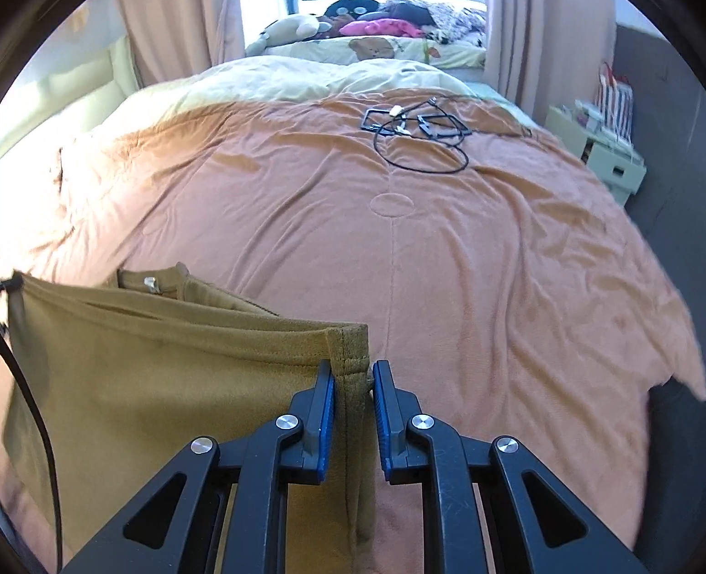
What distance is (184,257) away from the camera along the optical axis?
0.963 ft

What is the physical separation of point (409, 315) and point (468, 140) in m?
0.412

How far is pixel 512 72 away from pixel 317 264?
1.289m

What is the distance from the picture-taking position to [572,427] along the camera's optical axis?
0.138 metres

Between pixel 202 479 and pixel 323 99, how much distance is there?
0.747 m

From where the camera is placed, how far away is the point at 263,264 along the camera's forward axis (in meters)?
0.266

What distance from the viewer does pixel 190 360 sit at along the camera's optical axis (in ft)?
0.504

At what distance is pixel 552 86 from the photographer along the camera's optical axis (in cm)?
81.8

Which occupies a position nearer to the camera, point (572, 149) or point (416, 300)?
point (416, 300)

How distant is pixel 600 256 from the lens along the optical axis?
9.49 inches

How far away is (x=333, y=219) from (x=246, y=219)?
111 mm

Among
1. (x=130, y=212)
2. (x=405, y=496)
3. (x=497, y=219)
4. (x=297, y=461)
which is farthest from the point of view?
(x=130, y=212)

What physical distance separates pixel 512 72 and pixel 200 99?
1.197 metres

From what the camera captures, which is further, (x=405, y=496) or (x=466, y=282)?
(x=466, y=282)

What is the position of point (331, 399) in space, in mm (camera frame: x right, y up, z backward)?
(-7, -38, -92)

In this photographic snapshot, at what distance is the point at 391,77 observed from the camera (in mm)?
626

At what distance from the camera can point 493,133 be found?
48.2 cm

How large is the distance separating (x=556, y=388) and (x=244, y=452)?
20.0 centimetres

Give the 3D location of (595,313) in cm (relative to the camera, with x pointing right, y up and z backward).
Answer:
(22.2, -2.2, -19.6)

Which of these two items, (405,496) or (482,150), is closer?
(405,496)

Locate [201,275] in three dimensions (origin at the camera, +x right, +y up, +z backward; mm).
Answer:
(-153, 13, -266)

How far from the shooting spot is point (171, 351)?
15.8cm

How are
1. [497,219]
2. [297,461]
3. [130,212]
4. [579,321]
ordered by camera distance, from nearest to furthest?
[297,461] → [579,321] → [497,219] → [130,212]
